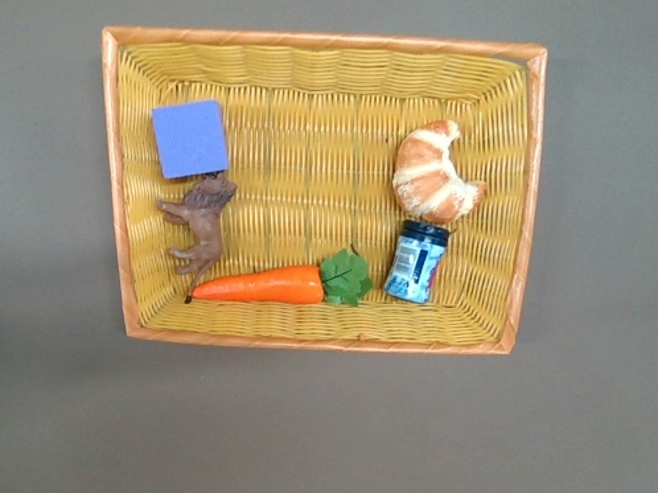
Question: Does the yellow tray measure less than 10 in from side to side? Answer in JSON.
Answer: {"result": false}

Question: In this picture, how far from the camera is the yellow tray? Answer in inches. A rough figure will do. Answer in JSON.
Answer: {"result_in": 20}

